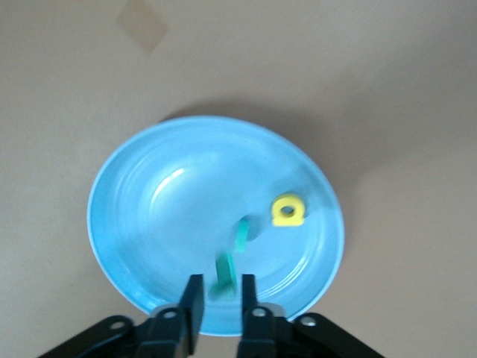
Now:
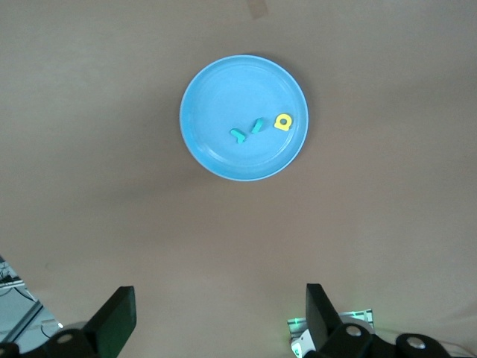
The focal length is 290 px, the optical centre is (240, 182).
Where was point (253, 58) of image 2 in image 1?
[175, 124]
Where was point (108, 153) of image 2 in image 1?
[45, 332]
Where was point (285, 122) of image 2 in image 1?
[291, 211]
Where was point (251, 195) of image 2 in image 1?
hidden
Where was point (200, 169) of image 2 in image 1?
hidden
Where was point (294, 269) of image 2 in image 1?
out of view
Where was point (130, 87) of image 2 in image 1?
[24, 236]
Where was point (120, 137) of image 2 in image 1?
[49, 307]
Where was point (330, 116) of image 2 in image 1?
[379, 168]
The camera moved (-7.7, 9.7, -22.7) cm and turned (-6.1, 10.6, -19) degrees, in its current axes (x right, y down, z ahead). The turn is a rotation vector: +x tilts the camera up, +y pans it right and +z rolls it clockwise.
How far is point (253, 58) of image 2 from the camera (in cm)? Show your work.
Same point in image 1: (175, 124)
Lens distortion: small
Without the rotation = (175, 124) rotated by (6.1, -10.6, 19) degrees = (144, 58)
Disparity in x = 144 − 253 = -109 px
Pixels from centre = 144 − 240 = -96 px
Depth = (focal length × move right − pixels from centre × move ahead) ÷ disparity = (290 × (-7.7) − (-96) × (-22.7)) ÷ (-109) = (-2233 − 2179.2) ÷ (-109) = -4412.2 ÷ (-109) = 40.5 cm
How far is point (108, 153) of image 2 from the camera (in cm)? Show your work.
Same point in image 1: (45, 332)
Lens distortion: small
Without the rotation = (45, 332) rotated by (6.1, -10.6, 19) degrees = (-75, 229)
Disparity in x = -75 − 108 = -183 px
Pixels from centre = -75 − 240 = -315 px
Depth = (focal length × move right − pixels from centre × move ahead) ÷ disparity = (290 × (-7.7) − (-315) × (-22.7)) ÷ (-183) = (-2233 − 7150.5) ÷ (-183) = -9383.5 ÷ (-183) = 51.3 cm
